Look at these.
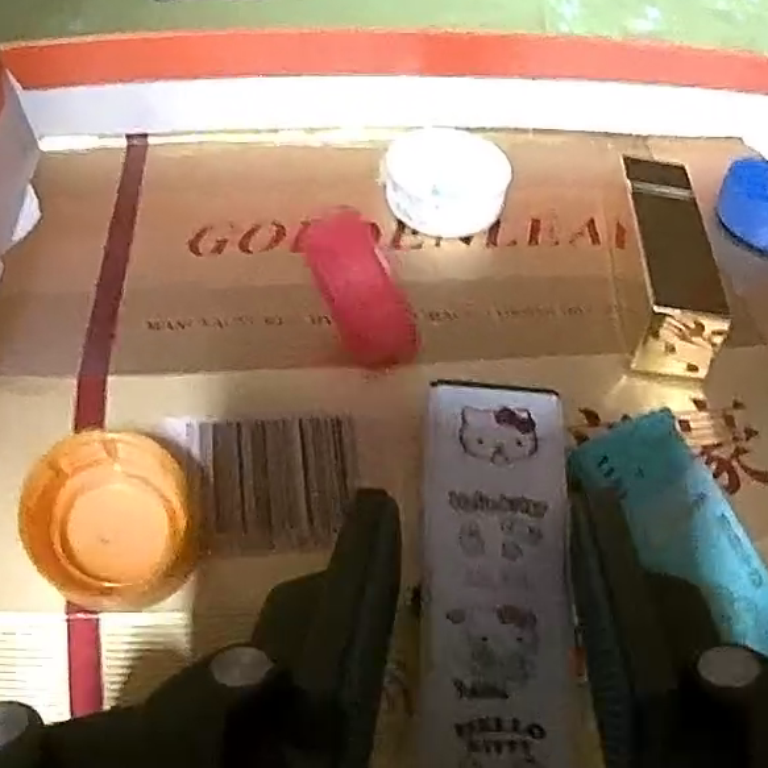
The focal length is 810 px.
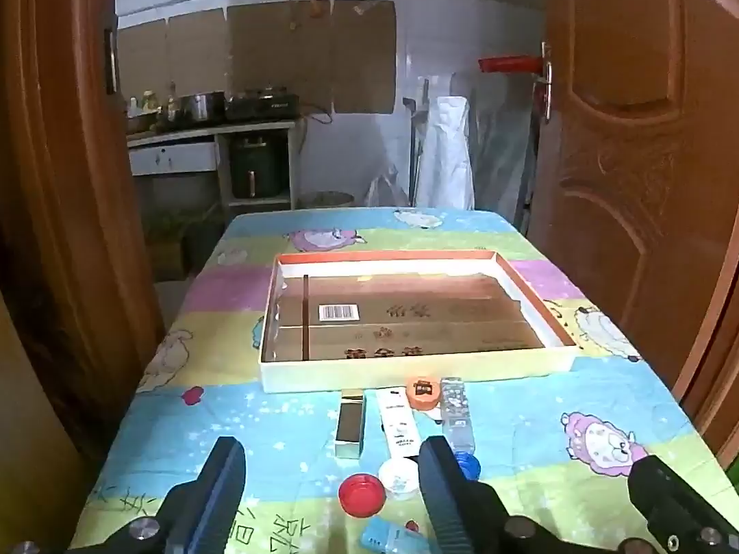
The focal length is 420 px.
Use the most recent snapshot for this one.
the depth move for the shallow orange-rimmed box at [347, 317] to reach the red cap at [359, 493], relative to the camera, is closer
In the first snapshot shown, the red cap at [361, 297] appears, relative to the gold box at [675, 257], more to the left.
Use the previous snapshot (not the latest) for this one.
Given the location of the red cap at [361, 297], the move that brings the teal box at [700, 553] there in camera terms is 0.060 metres to the left, 0.044 metres up and 0.020 metres forward.
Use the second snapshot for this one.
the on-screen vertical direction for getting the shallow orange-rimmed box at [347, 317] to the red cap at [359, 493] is down
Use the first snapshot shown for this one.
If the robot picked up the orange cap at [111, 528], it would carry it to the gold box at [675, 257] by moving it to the right in the frame.
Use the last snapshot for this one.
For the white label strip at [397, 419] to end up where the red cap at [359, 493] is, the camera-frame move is 0.033 metres to the left, 0.039 metres down and 0.059 metres back.
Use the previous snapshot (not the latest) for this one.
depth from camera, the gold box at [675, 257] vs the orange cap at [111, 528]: farther
